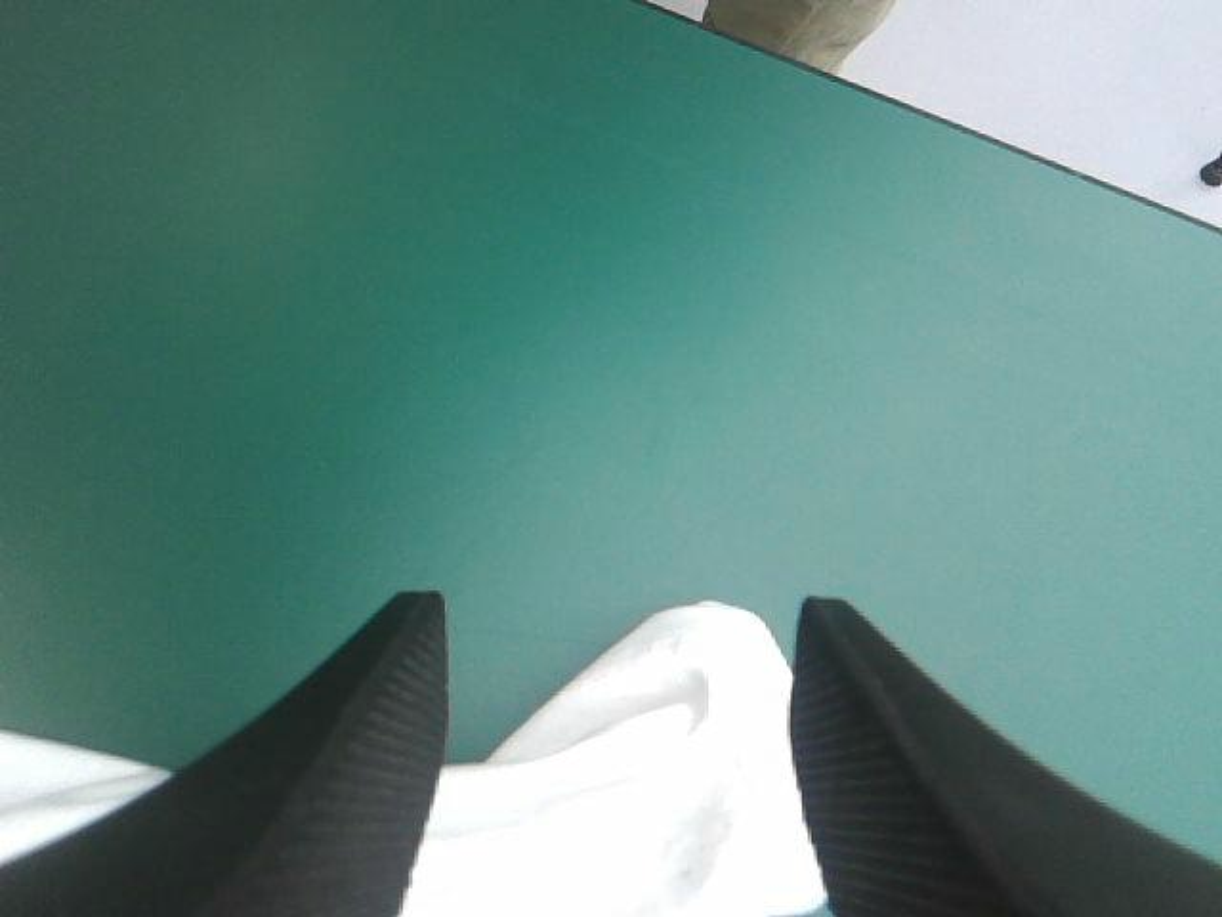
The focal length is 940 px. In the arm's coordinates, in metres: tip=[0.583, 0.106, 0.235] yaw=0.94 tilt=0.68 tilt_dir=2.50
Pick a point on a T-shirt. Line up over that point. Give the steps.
T-shirt: at (650, 767)
Going straight down, the gripper lands at: (605, 695)
Error right in the image ≈ 0.013 m
Error up in the image ≈ -0.020 m
Image right, in the arm's axes = (cos(yaw), sin(yaw)) = (cos(0.94), sin(0.94)) = (0.590, 0.808)
Image up, in the arm's axes = (-sin(yaw), cos(yaw)) = (-0.808, 0.590)
Move = error right · image right + error up · image up = 0.013 · (0.590, 0.808) + (-0.020) · (-0.808, 0.590) = (0.024, -0.001) m
Target = tip + move = (0.583, 0.106) + (0.024, -0.001) = (0.607, 0.105) m
Distance to move = √(0.024² + (-0.001)²) = 0.024 m
Lined up already (within 0.02 m)? 0.024 ≥ 0.02, so no
